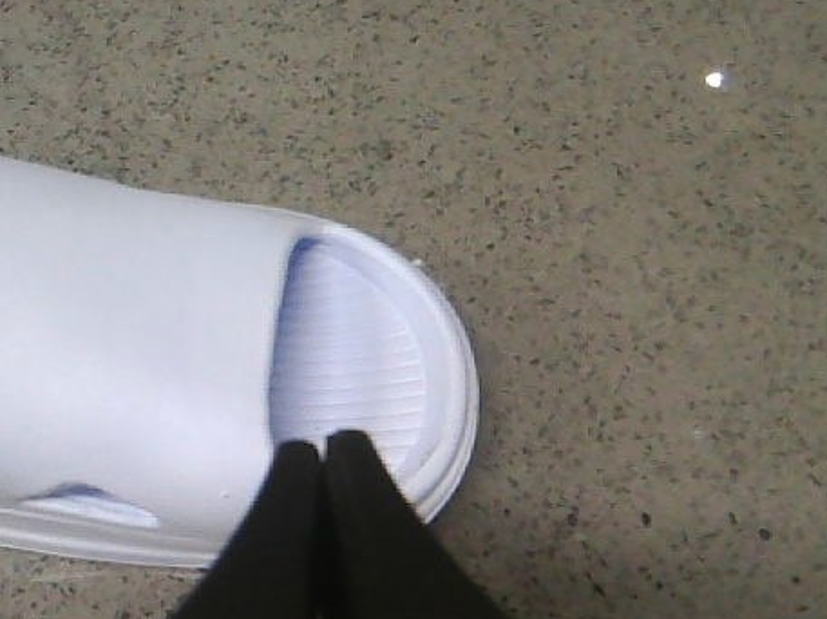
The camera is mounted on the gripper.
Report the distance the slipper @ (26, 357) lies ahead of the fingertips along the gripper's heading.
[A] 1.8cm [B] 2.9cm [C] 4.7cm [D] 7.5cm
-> D
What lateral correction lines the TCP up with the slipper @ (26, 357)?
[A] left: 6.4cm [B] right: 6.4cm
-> A
